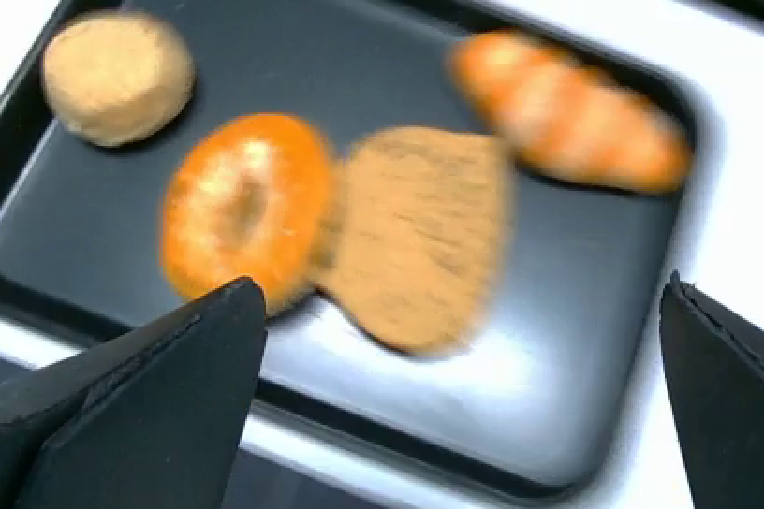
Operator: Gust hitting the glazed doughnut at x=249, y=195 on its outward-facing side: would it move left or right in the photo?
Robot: right
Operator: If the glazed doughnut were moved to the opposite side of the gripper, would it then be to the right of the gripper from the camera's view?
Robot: yes
